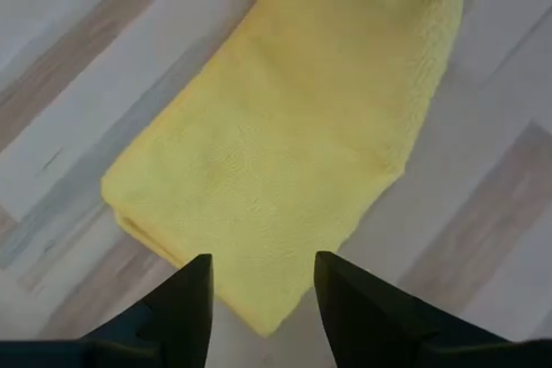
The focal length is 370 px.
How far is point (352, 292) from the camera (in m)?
0.079
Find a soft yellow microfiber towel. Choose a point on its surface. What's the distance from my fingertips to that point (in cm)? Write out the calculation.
Where the fingertips would meet: at (262, 269), depth ≈ 11.0 cm
Soft yellow microfiber towel: at (246, 181), depth ≈ 24.6 cm
Ahead = object depth - fingertip depth = 24.6 - 11.0 = 13.6 cm
Right of the fingertips ≈ 0.2 cm
Down from the fingertips ≈ -3.6 cm
Straight-line distance = sqrt(ahead^2 + right^2 + down^2) = sqrt(13.6^2 + 0.2^2 + (-3.6)^2) = 14.1 cm
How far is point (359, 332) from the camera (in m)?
0.077
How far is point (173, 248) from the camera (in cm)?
24.3
